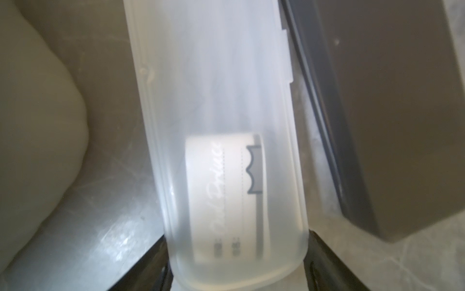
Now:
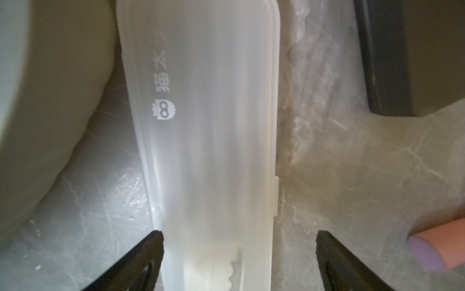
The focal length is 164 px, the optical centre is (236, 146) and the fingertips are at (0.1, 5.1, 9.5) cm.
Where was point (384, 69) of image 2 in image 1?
[348, 185]
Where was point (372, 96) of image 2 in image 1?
[342, 204]
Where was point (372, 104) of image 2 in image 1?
[344, 211]
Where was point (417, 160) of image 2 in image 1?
[404, 271]
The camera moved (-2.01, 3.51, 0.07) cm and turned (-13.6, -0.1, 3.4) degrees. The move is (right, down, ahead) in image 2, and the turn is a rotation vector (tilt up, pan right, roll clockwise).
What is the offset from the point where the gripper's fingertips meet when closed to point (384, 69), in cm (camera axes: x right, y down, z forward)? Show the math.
In image 1: (348, 185)
Lens distortion: small, but non-square pixels can throw off triangulation
Estimated depth ~ 9.2 cm
Right of the camera ~ 8.3 cm
Down from the camera ~ -4.0 cm
Offset = (right, down, depth) - fingertips = (8.3, -4.0, 9.2) - (0.1, 5.1, 9.5) = (8.2, -9.1, -0.3) cm
If I closed now, would that point be between the fingertips? no
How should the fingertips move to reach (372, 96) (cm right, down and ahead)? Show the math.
In image 1: (342, 204)
Lens distortion: small, but non-square pixels can throw off triangulation
Estimated depth ~ 10.3 cm
Right of the camera ~ 8.6 cm
Down from the camera ~ -2.9 cm
Offset = (right, down, depth) - fingertips = (8.6, -2.9, 10.3) - (0.1, 5.1, 9.5) = (8.5, -8.0, 0.8) cm
If I closed now, would that point be between the fingertips? no
